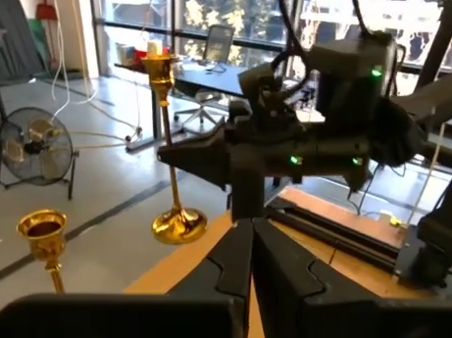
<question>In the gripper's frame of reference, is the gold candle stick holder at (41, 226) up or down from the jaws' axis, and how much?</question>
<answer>6.5 centimeters down</answer>
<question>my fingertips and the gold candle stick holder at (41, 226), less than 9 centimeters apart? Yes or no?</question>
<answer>no</answer>
